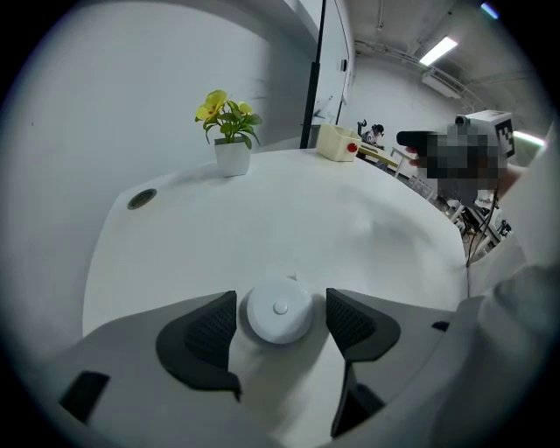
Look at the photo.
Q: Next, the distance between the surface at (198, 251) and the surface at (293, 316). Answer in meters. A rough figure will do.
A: 0.12 m
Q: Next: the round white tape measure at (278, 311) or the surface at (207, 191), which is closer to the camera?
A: the round white tape measure at (278, 311)
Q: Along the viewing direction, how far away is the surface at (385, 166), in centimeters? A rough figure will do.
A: 257 cm
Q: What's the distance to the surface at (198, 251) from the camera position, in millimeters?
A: 133 mm
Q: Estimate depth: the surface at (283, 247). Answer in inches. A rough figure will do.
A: 6 in
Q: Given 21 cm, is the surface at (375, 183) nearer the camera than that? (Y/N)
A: N
